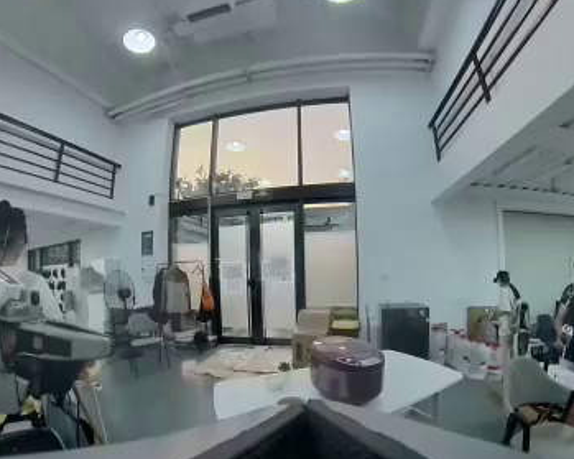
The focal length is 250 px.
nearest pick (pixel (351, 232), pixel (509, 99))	pixel (509, 99)
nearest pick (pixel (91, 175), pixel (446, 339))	pixel (446, 339)
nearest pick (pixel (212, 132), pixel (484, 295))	pixel (484, 295)
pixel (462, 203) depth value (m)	4.15
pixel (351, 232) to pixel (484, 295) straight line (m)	2.87
